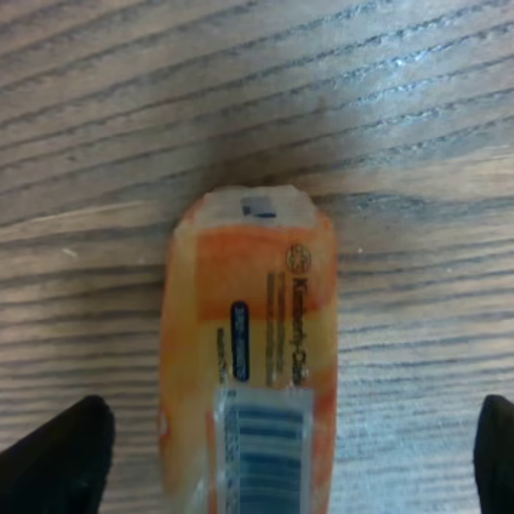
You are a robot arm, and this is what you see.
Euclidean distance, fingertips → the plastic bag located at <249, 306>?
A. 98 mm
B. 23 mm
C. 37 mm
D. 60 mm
C
